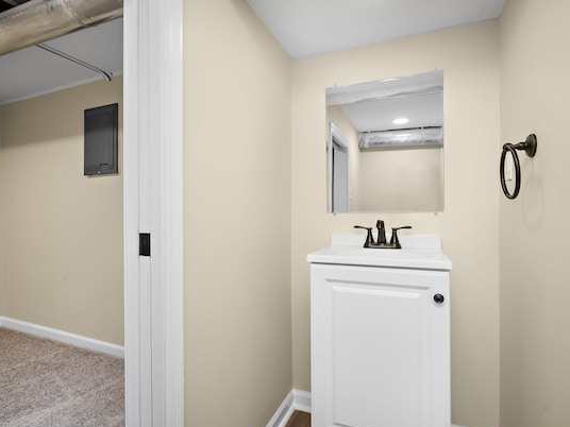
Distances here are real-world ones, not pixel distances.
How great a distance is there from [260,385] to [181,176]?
3.70 ft

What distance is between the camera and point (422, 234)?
1.84 meters

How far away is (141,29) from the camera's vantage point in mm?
997

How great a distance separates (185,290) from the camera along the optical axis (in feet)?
3.56

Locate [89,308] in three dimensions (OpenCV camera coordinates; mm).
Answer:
(-1622, 789, 2624)

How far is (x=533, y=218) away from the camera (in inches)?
49.7

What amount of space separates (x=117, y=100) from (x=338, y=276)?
87.5 inches

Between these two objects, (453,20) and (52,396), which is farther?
(52,396)

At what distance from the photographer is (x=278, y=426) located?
1.77 m

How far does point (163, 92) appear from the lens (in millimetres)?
971

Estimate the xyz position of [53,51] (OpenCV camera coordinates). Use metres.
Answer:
(-1.56, -1.09, 2.10)

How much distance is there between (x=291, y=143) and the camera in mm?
2045

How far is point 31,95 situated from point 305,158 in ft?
9.00

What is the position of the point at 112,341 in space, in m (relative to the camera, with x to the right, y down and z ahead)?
(-1.39, 1.02, 2.54)

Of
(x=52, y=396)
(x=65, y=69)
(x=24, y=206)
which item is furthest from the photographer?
(x=24, y=206)

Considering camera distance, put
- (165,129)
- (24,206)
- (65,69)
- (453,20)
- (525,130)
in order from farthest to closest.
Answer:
(24,206) > (65,69) > (453,20) > (525,130) > (165,129)

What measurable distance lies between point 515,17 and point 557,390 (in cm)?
143

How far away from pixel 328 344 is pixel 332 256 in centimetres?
41

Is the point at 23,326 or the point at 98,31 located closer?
the point at 98,31

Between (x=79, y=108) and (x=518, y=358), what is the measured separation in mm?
3339

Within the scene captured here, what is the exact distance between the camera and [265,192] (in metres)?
1.68

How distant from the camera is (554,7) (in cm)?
106

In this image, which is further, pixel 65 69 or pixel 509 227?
pixel 65 69
